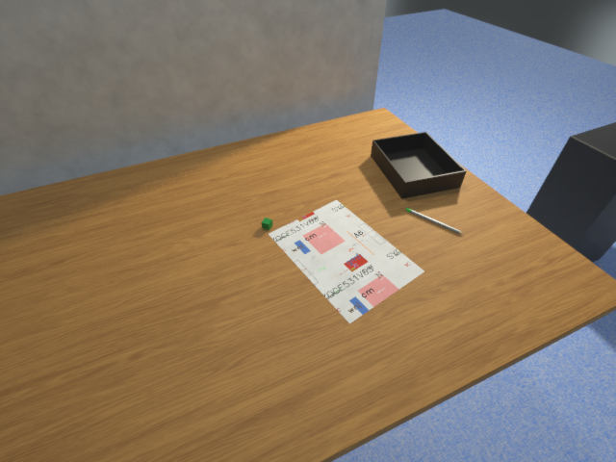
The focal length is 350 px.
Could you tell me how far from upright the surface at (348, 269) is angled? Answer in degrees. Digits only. 90
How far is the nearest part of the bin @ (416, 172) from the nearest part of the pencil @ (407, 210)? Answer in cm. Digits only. 4.2
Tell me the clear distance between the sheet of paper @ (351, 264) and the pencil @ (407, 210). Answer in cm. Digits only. 11.1
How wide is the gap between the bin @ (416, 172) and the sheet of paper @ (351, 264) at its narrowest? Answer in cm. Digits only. 13.9
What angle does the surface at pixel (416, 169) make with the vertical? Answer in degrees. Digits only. 90
